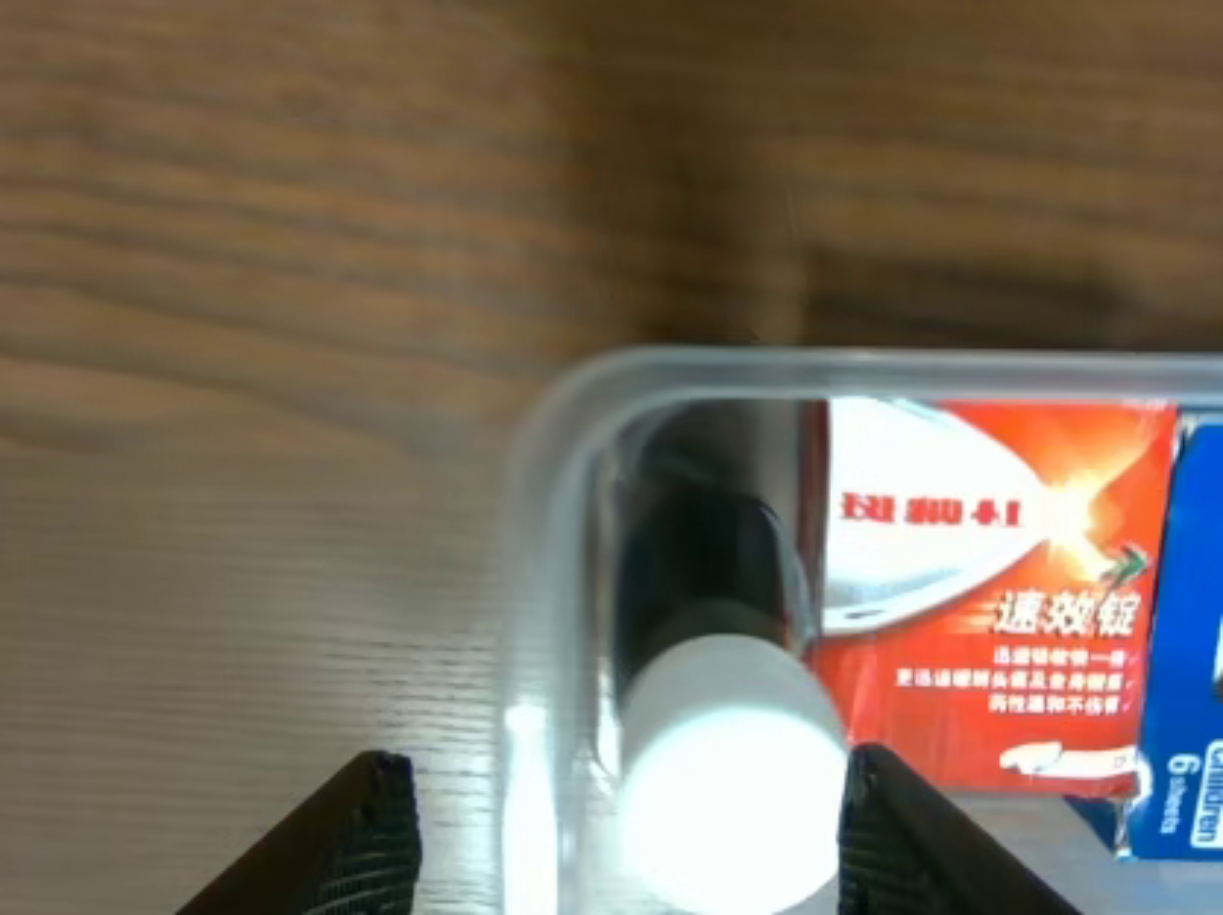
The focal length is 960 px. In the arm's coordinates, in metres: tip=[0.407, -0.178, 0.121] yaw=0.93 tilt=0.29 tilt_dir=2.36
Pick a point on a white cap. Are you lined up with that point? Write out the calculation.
White cap: at (734, 752)
Where the gripper would land: (575, 510)
Offset right in the image ≈ 0.018 m
Offset up in the image ≈ -0.006 m
Image right, in the arm's axes = (cos(yaw), sin(yaw)) = (cos(0.93), sin(0.93)) = (0.598, 0.802)
Image up, in the arm's axes = (-sin(yaw), cos(yaw)) = (-0.802, 0.598)
Move = offset right × image right + offset up × image up = 0.018 × (0.598, 0.802) + (-0.006) × (-0.802, 0.598) = (0.016, 0.011) m
Goal = tip + move = (0.407, -0.178) + (0.016, 0.011) = (0.423, -0.167) m
Distance to move = √(0.016² + 0.011²) = 0.019 m
Lined up (within 0.02 m)? 0.019 < 0.02, so yes
